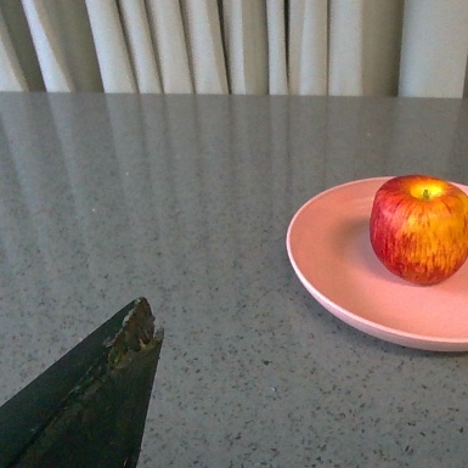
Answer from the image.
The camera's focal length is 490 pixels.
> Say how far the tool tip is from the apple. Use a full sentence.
The gap between the jaw tips and the apple is about 21.3 cm.
